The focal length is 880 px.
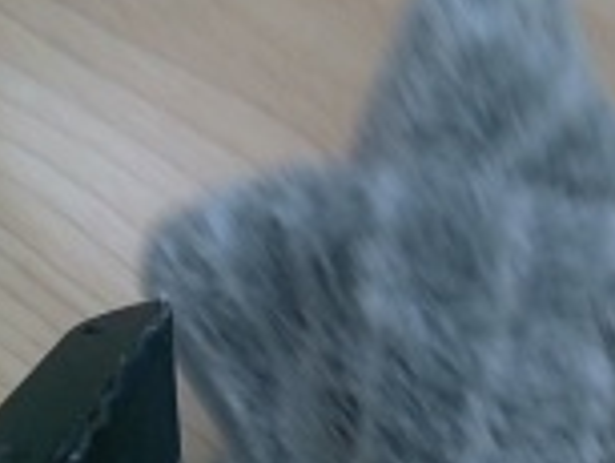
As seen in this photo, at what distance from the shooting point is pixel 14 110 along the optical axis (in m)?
0.222

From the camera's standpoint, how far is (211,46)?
0.746ft

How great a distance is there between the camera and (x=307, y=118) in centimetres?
21.6

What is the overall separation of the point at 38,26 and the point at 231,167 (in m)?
0.066

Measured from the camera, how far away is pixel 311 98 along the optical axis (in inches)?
8.61

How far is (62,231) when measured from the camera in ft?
0.676

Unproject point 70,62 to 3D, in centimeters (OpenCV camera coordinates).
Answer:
(-5.9, -4.2, 22.7)

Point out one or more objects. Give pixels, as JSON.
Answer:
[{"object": "sock", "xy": [448, 432]}]

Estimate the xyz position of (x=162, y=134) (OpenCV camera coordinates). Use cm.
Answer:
(-3.4, -2.3, 21.6)

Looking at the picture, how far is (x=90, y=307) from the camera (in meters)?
0.197

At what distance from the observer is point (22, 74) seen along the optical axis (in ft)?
0.743

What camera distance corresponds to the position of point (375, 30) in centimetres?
22.7
